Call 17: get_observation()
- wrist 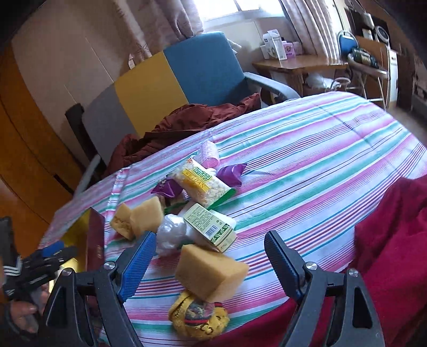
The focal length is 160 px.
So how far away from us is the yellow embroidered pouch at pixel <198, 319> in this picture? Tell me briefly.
Approximately 123 mm.
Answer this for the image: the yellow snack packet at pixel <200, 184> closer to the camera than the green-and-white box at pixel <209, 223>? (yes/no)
no
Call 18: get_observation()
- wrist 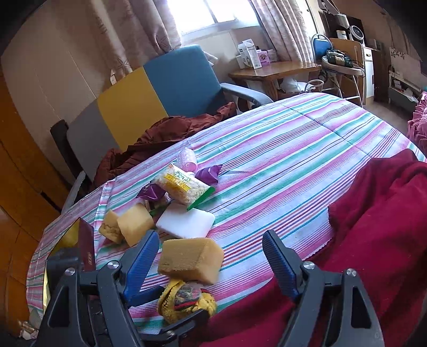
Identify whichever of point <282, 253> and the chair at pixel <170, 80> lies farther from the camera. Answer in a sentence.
The chair at pixel <170, 80> is deeper.
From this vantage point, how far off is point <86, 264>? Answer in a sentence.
Point <86, 264> sits about 245 mm away.
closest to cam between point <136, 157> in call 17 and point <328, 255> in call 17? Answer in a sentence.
Point <328, 255> in call 17 is closest.
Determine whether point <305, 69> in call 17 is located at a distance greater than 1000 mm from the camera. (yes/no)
no
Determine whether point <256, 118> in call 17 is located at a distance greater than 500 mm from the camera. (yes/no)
no
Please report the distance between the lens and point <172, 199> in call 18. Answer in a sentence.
It's about 304 mm away.
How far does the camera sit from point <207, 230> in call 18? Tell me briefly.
Approximately 244 mm.
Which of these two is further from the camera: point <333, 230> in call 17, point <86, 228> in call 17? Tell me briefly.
Point <86, 228> in call 17.
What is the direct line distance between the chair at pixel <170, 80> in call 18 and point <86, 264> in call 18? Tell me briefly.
roughly 978 mm
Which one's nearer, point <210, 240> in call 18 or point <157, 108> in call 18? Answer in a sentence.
That would be point <210, 240> in call 18.
